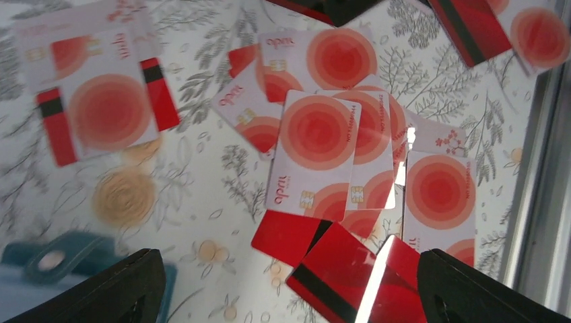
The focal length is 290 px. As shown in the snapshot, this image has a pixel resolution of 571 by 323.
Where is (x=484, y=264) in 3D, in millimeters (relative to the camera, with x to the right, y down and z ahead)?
(141, 74, 206)

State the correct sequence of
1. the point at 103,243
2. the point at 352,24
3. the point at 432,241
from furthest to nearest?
the point at 352,24, the point at 432,241, the point at 103,243

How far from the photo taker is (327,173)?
0.667ft

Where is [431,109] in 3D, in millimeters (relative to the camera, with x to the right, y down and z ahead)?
(110, -39, 221)

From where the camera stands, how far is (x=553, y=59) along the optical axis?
0.237m

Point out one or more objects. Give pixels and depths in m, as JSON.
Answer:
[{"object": "teal card holder", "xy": [41, 263], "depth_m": 0.145}]

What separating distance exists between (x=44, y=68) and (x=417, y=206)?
27.8 cm

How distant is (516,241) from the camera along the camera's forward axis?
21.1 centimetres

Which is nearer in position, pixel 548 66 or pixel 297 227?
pixel 297 227

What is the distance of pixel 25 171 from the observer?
0.618 feet

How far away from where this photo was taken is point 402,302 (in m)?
0.196

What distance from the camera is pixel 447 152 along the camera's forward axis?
21.6 centimetres

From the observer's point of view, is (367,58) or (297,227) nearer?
(297,227)

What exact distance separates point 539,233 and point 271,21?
25.5 cm

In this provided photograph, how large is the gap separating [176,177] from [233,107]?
62 millimetres

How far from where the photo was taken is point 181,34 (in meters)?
0.213

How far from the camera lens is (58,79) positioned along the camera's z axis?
0.198 meters

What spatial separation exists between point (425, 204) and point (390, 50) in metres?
0.120
